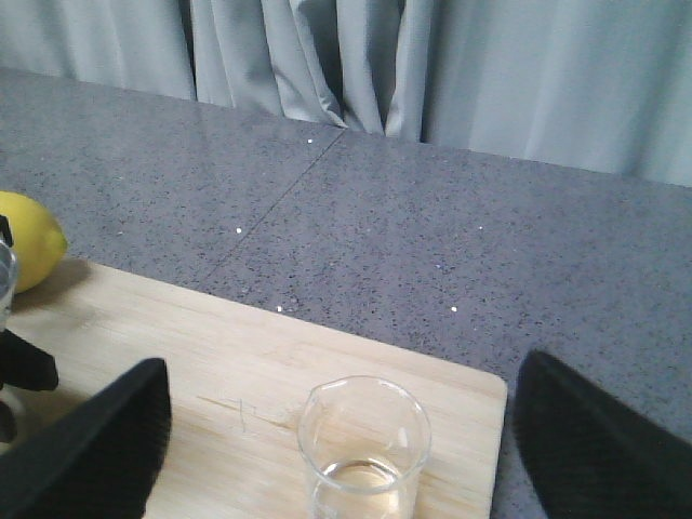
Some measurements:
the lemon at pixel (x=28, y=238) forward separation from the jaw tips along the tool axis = 20 cm
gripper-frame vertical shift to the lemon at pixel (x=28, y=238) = 3 cm down
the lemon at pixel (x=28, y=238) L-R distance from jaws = 19 cm to the left
